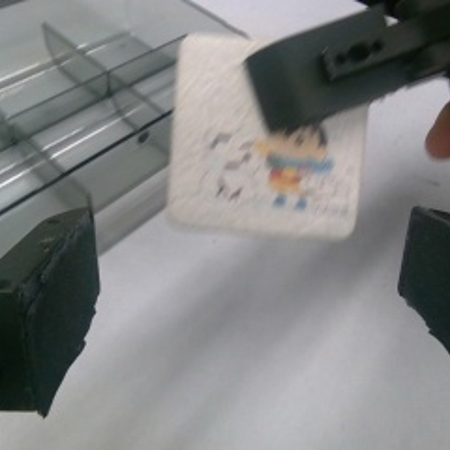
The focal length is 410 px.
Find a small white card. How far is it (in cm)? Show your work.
Pixel: (261, 182)
Edges: (172, 127), (363, 148)
Size in the image = √((363 − 172)² + (148 − 127)²) = 192 px
Actual size ≈ 5.4 cm
Depth = focal length × actual size / size in the image = 410 × 5.4 / 192 = 11.5 cm
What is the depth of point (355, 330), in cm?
17.3
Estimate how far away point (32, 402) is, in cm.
6.8
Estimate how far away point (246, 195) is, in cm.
11.4
